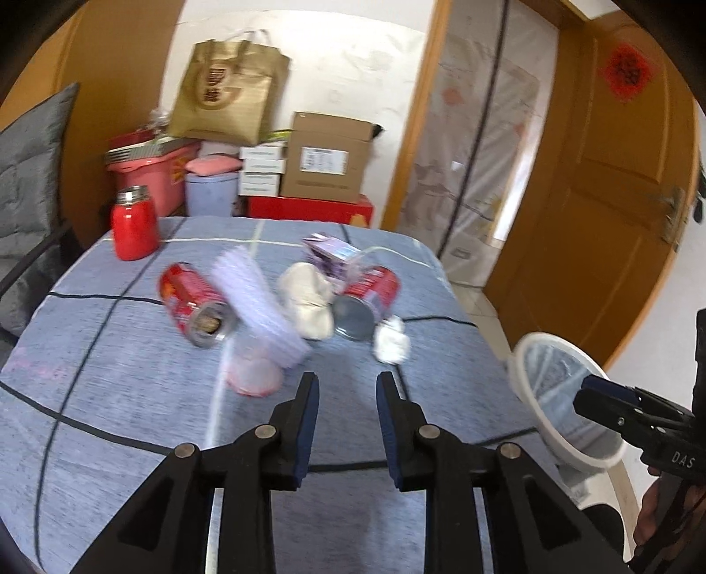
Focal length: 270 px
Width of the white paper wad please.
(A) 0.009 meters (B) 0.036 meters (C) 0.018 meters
B
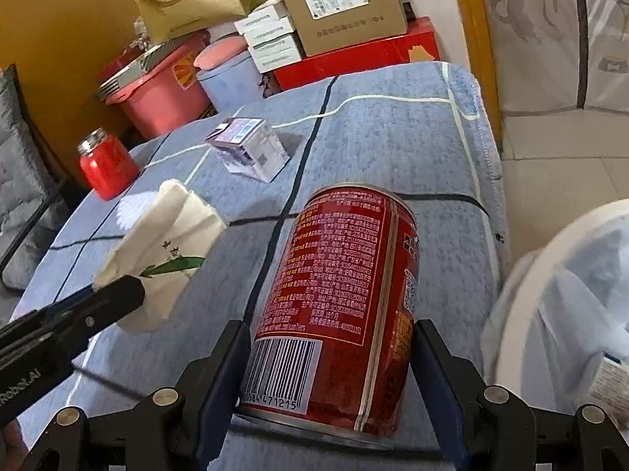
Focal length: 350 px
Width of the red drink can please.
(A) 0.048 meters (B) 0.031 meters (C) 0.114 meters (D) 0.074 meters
A
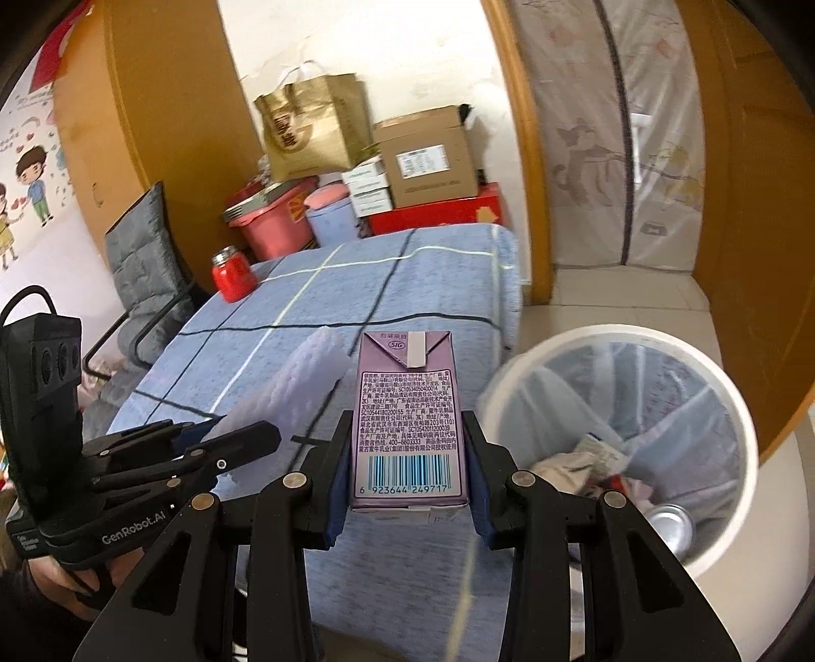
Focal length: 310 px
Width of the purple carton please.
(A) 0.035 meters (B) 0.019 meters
A
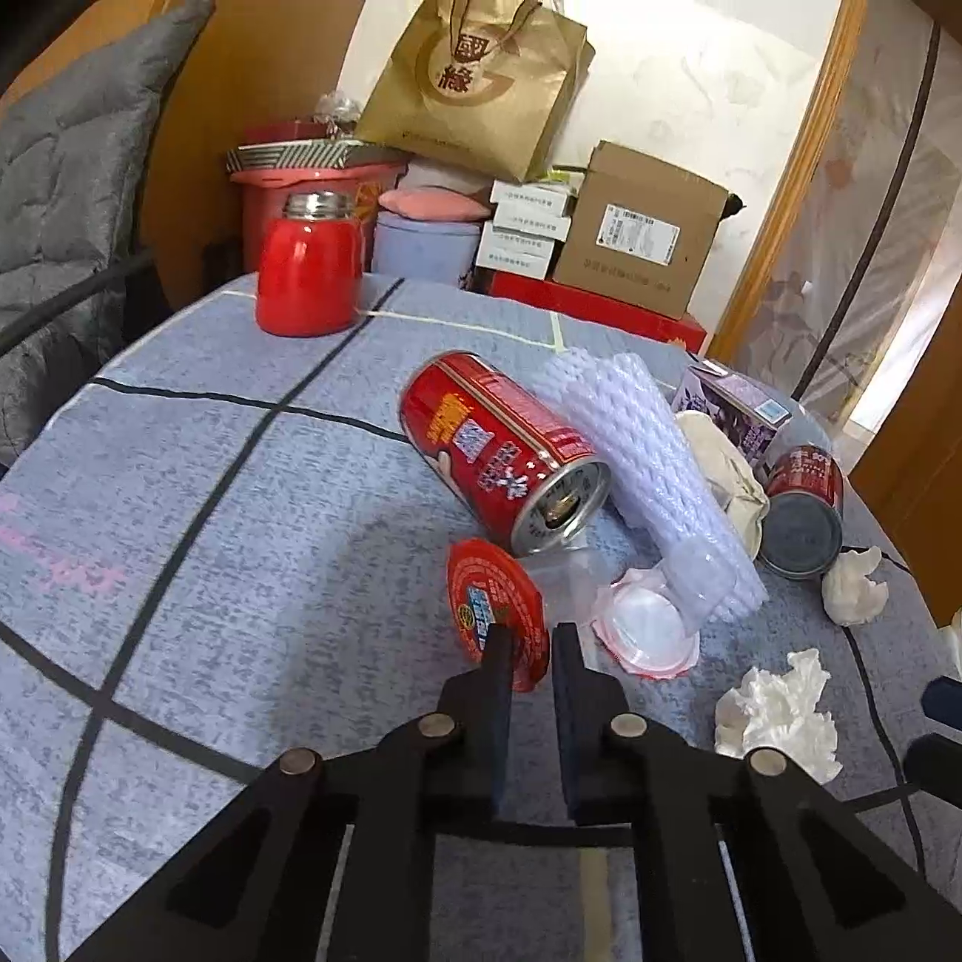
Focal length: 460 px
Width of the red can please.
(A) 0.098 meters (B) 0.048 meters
B
